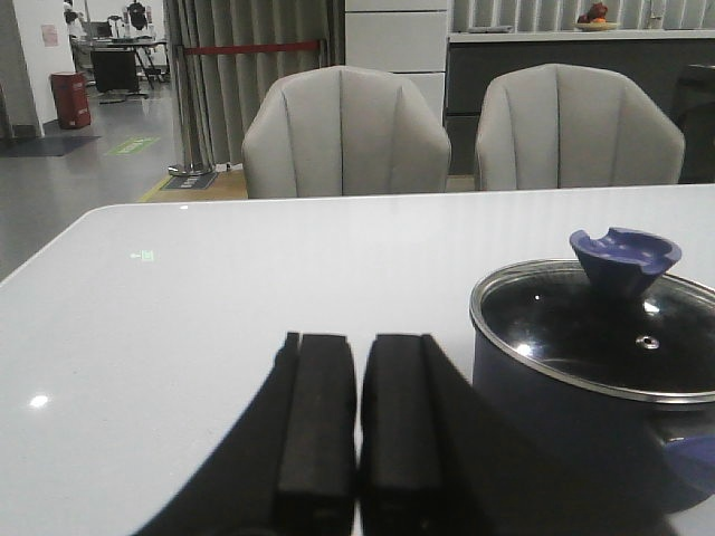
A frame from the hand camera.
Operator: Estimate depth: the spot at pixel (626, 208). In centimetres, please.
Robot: 81.6 cm
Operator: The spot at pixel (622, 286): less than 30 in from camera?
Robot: yes
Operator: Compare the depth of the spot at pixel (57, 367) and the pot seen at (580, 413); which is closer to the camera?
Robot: the pot seen at (580, 413)
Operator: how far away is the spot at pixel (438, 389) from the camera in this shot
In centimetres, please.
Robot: 9.1 cm
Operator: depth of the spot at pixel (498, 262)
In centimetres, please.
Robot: 64.1 cm
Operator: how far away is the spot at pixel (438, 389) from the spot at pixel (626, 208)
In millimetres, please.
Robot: 823 mm
